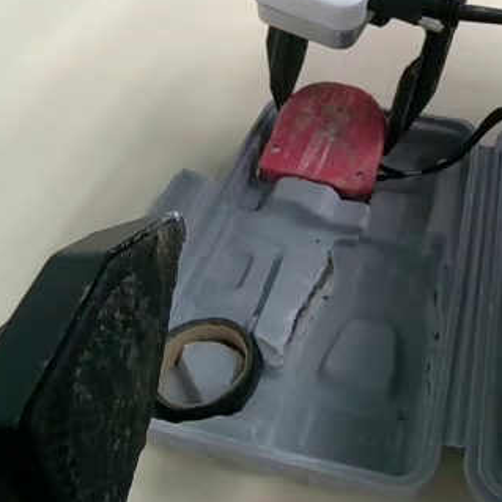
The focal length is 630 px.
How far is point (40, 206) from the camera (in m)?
0.314
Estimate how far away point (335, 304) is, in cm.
25.8
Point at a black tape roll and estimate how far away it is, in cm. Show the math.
Pixel: (213, 329)
Edge pixels: (203, 419), (219, 318)
Size in the image = √((219 - 203)² + (419 - 318)²) = 102 px
Actual size ≈ 3.9 cm
Depth = focal length · actual size / size in the image = 630 · 3.9 / 102 = 24.1 cm
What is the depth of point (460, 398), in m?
0.212
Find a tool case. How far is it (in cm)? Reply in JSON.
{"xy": [433, 317], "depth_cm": 24.8}
